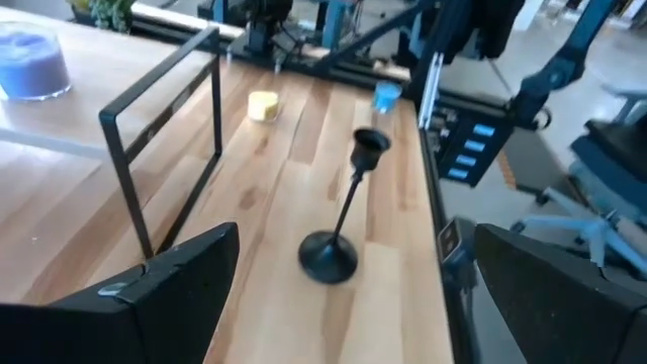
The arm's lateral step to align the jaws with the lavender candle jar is 0.232m left.
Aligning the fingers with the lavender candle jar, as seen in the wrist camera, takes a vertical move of 0.046m up.
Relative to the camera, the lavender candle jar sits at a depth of 0.247m.
